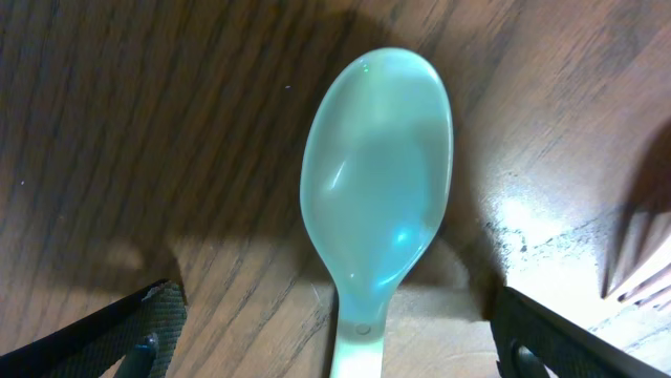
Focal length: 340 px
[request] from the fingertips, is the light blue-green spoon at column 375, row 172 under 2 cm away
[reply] No.
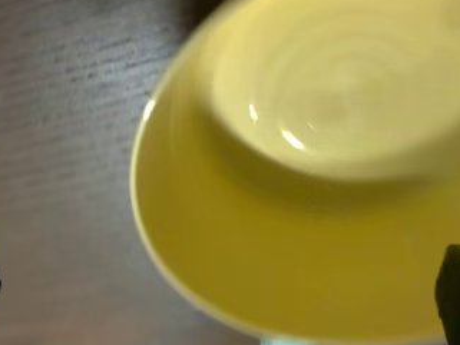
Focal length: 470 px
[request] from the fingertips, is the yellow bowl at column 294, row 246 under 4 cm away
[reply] No.
